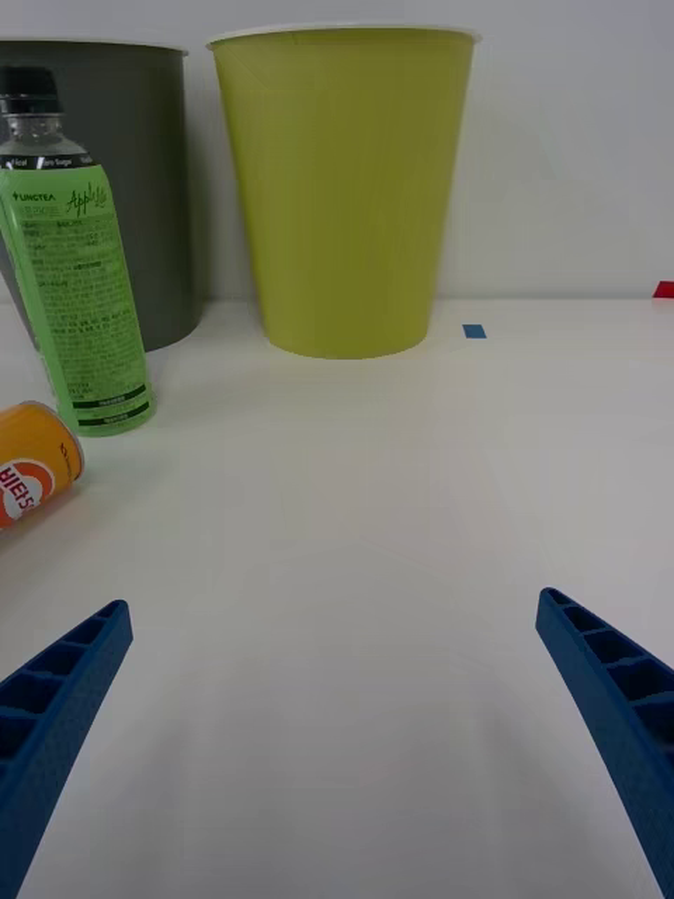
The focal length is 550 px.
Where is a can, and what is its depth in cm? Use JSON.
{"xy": [31, 460], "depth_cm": 27.8}
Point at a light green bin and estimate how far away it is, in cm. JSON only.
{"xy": [346, 184], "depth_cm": 39.7}
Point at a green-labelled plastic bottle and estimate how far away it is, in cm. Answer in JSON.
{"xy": [73, 267], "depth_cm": 30.8}
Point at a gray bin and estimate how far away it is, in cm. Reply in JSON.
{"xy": [132, 169], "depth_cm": 42.1}
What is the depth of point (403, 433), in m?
0.369
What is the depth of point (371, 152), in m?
0.385
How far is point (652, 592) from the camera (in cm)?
24.7
